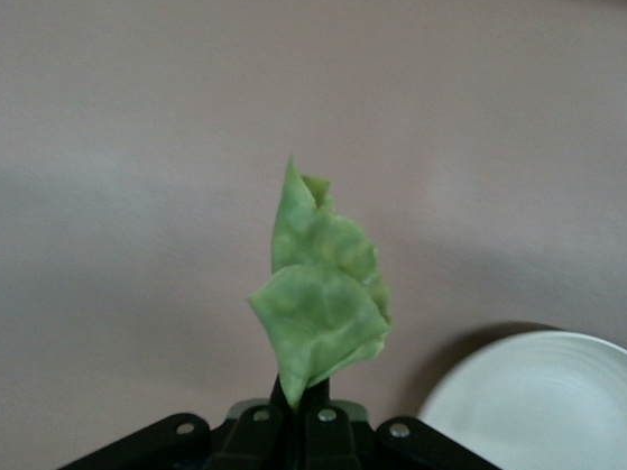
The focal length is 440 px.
* **beige plate (x, y):** (564, 417)
* **the point at (513, 103) ↔ the point at (134, 14) distance:** 28.8 cm
* **viewer distance to the green lettuce leaf:** 13.4 cm
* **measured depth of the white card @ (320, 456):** no white card in this image
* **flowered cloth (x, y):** not in this picture
